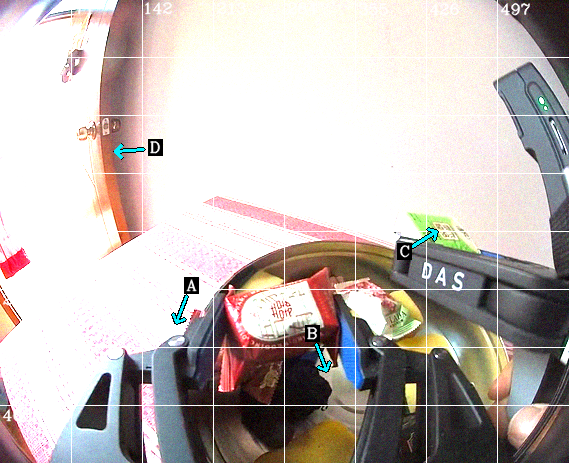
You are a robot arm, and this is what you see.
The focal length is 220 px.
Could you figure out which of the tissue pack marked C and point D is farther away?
point D

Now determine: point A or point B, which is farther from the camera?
point A

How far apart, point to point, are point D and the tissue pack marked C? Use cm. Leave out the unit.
83.6

